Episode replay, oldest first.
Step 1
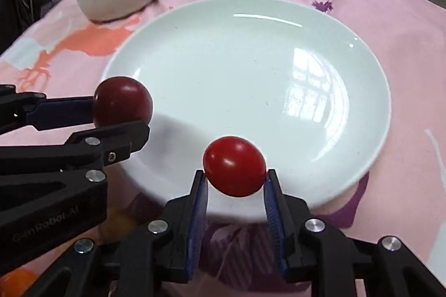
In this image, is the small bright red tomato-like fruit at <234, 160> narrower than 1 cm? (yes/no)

No

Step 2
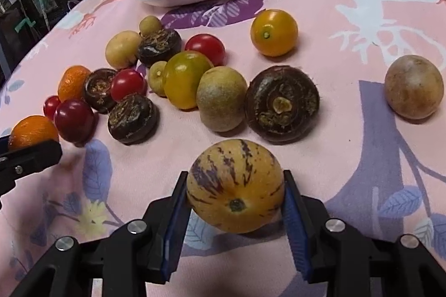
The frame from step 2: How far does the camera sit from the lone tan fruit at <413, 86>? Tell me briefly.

Maybe 11.9 cm.

